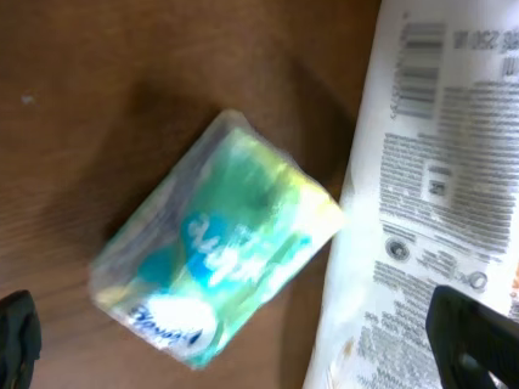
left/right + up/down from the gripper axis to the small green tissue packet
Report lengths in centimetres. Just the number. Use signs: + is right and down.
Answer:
+0.2, -0.9
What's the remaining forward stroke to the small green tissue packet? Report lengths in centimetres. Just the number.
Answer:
2.7
